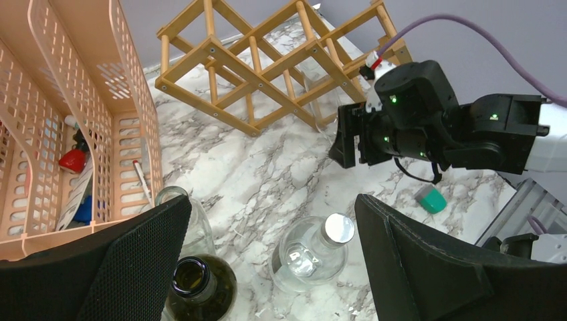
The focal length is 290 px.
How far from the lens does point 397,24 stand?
74.2 cm

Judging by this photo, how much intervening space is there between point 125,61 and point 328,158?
0.408m

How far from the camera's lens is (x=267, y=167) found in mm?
587

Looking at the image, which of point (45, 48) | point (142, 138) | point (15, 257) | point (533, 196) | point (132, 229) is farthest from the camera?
point (533, 196)

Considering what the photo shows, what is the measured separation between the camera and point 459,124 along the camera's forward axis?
32.0cm

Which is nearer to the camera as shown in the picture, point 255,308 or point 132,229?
point 132,229

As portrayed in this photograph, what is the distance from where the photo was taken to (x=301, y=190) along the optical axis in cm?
57.6

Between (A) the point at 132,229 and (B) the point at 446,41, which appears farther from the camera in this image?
(B) the point at 446,41

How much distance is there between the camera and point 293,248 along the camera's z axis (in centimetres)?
36.6

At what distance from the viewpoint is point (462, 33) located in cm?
63.6

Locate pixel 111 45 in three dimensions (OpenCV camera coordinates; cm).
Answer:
(-26.9, -18.2, 44.3)

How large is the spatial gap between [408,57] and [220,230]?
0.444 meters

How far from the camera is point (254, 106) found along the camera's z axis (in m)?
0.652

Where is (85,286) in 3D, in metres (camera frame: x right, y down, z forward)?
(-0.049, 0.030, 0.069)

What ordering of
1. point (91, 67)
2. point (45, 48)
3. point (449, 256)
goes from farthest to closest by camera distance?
point (91, 67), point (45, 48), point (449, 256)

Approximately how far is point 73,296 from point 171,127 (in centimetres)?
56.9

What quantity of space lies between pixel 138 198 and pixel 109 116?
0.178 m

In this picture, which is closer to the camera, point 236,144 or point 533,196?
point 236,144

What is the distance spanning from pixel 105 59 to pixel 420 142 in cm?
48.7

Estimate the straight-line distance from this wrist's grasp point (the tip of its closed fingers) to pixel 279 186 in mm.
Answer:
423

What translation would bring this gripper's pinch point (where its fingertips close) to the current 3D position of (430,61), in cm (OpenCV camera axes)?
(16.4, -12.9, 16.1)

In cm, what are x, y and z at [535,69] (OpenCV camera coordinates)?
(49.8, -18.8, 57.1)

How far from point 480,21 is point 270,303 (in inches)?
27.35

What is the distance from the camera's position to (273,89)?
1.623 ft

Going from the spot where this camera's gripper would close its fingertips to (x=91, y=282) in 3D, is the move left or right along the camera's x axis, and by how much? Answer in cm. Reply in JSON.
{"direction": "left", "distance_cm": 4.1}

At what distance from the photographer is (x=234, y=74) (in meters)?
0.610

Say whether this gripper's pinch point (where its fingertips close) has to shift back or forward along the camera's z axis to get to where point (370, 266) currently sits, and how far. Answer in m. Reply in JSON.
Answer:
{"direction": "back", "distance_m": 0.023}
